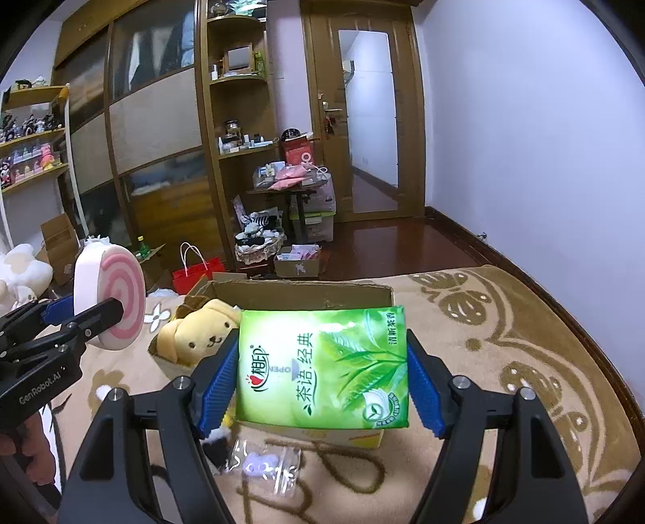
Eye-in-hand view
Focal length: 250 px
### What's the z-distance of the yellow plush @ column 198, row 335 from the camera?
23.3 centimetres

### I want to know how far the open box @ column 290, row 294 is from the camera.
30.1 centimetres

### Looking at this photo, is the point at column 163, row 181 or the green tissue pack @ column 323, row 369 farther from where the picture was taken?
the point at column 163, row 181

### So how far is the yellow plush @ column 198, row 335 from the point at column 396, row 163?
204.7 centimetres

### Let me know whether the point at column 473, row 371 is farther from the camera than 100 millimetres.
yep

